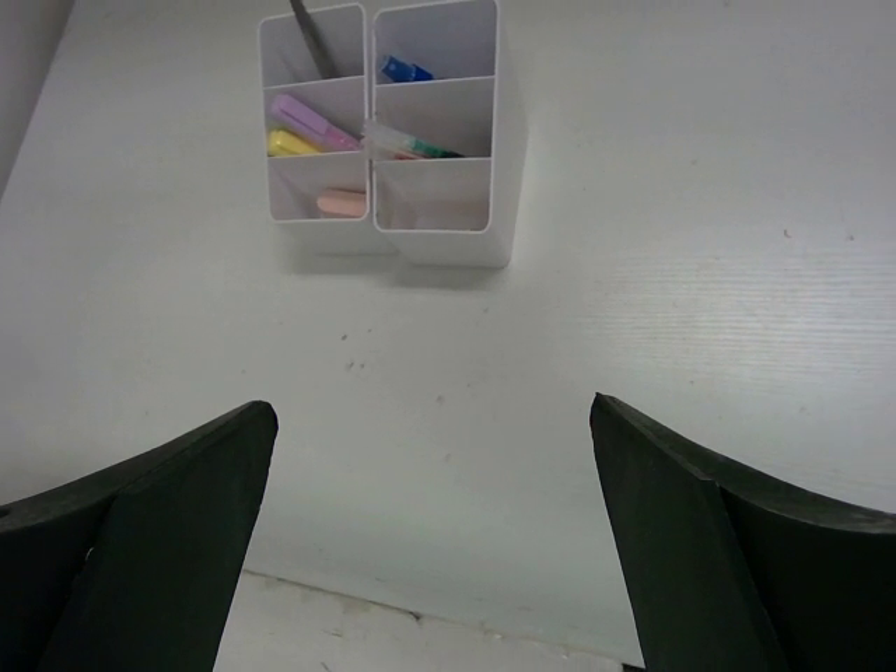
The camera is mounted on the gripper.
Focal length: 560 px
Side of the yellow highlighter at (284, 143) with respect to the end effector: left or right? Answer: Left
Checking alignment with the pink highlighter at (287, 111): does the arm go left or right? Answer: Left
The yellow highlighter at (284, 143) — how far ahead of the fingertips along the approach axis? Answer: 32.8 cm
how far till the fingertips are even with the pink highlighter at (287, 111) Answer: 33.4 cm
